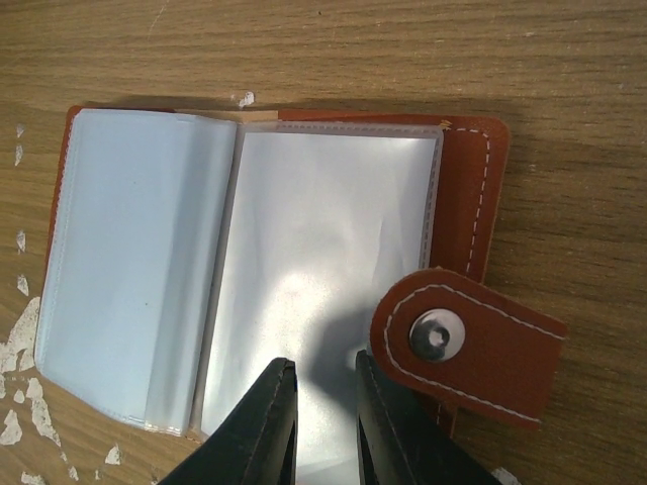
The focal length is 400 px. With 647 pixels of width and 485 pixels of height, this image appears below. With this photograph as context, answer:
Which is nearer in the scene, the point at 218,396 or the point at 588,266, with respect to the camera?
the point at 588,266

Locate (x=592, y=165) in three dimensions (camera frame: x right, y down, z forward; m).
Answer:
(0.056, -0.016, 0.081)

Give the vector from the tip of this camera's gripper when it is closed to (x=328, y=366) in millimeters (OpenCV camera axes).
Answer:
(0, -3, 3)

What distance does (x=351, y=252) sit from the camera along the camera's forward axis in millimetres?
98

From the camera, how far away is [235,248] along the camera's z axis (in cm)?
11.5

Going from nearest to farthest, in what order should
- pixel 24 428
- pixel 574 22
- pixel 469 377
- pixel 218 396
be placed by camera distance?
pixel 469 377 < pixel 574 22 < pixel 218 396 < pixel 24 428

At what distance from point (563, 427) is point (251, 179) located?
0.10 metres

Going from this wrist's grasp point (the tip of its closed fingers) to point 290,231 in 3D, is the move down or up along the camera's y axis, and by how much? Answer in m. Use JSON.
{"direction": "up", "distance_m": 0.036}

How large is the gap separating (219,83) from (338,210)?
6.2 centimetres

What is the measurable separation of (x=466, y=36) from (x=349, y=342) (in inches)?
3.09

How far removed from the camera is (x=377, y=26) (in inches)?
4.07

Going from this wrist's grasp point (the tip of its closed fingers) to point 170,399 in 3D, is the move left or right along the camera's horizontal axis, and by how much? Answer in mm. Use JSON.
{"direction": "left", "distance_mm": 47}

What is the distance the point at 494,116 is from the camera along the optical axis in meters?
0.09

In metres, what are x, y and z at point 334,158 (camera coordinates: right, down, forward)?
(0.002, -0.022, 0.102)

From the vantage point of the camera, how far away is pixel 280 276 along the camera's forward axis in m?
0.11

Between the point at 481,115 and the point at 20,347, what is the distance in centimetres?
19.8

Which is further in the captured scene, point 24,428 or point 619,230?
point 24,428

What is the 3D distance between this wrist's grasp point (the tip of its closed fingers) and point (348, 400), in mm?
7

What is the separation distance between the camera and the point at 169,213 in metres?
0.12

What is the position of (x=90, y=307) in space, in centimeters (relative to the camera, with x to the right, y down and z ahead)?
(-7.7, 2.1, 12.9)

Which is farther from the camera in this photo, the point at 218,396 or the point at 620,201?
the point at 218,396

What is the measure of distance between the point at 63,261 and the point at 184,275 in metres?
0.06

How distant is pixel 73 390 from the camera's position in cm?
13.2

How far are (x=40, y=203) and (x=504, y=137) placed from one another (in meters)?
0.18

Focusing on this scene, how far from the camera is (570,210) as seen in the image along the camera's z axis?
0.08m

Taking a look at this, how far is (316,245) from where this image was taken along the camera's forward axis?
0.335 ft

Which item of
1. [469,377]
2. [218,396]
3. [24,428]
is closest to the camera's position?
[469,377]
